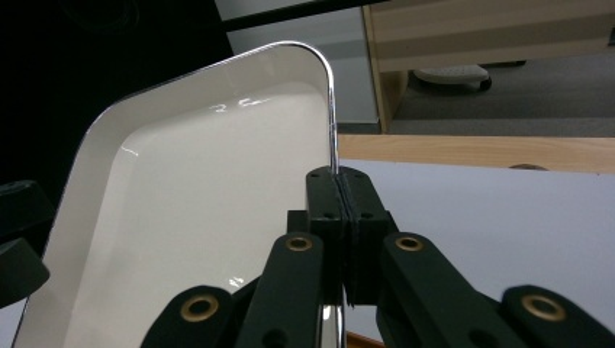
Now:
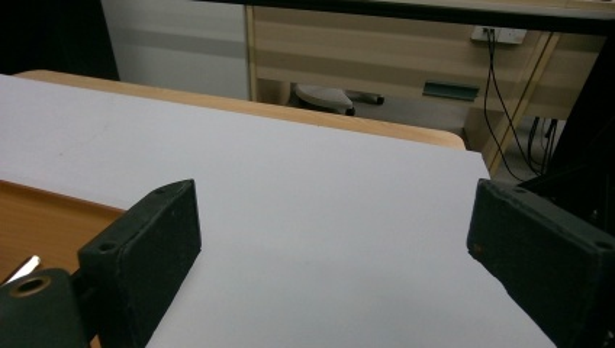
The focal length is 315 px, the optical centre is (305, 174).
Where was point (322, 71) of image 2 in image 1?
[457, 49]
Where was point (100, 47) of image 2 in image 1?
hidden
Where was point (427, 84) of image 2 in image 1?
[613, 31]
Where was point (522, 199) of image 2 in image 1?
on the gripper
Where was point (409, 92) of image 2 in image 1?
[586, 47]
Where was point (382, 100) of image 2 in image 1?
[523, 62]
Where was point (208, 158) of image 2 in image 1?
[483, 250]
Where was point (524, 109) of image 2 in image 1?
out of view
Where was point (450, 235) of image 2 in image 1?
out of view
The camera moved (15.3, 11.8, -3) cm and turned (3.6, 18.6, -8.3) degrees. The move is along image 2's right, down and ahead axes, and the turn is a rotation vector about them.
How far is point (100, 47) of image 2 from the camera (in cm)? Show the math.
In image 1: hidden, so can't triangulate
Estimated depth ≈ 131.8 cm
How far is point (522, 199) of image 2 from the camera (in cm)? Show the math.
In image 1: it moves with the camera, so can't triangulate
Estimated depth ≈ 7.9 cm
